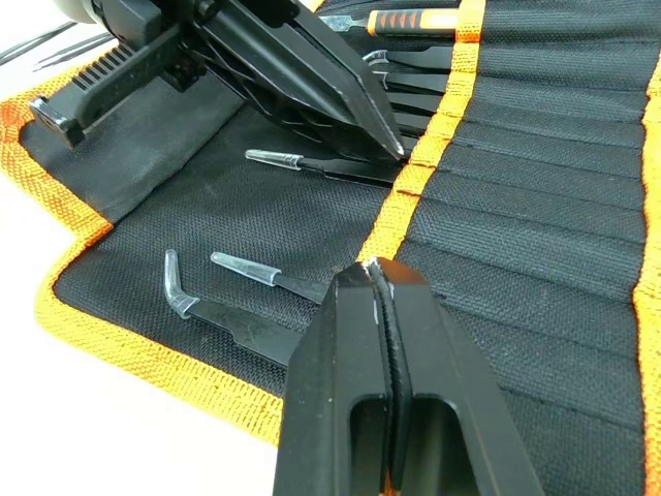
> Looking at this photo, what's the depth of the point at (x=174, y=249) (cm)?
12.3 centimeters
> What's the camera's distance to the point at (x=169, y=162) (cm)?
14.7 centimeters
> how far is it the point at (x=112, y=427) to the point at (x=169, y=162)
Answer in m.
0.089 meters
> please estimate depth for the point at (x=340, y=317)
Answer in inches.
2.8 inches
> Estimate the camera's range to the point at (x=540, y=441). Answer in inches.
3.1 inches
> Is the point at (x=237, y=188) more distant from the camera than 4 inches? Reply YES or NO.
YES
